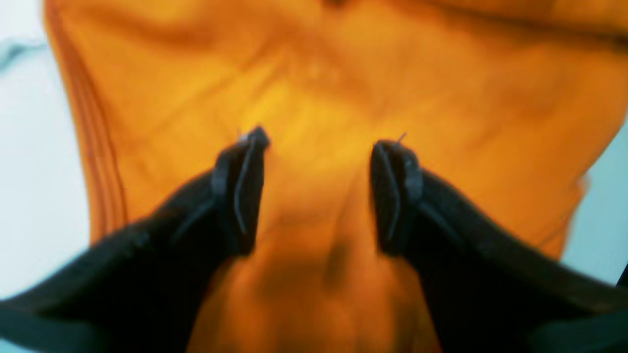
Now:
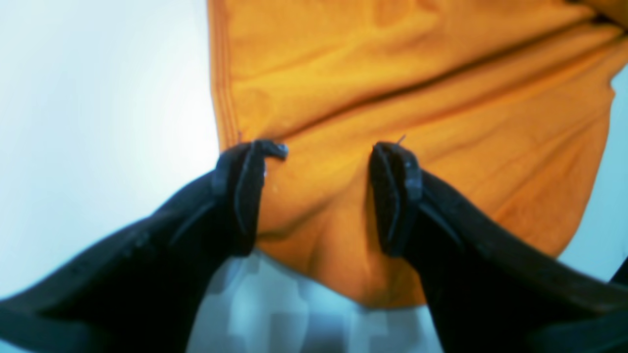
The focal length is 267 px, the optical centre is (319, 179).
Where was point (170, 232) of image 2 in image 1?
on the gripper
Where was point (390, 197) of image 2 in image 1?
on the gripper
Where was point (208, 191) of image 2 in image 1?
on the gripper
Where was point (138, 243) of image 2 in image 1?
on the gripper
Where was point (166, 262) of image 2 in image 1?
on the gripper
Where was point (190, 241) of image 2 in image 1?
on the gripper
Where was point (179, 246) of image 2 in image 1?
on the gripper
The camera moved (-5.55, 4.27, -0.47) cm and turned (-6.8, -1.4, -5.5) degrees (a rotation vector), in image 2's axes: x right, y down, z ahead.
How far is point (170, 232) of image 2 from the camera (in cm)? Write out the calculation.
Same point in image 1: it moves with the camera, so can't triangulate
Depth by eye ≈ 6.7 cm
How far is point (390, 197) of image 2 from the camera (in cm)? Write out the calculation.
Same point in image 1: it moves with the camera, so can't triangulate
Depth by eye ≈ 8.6 cm
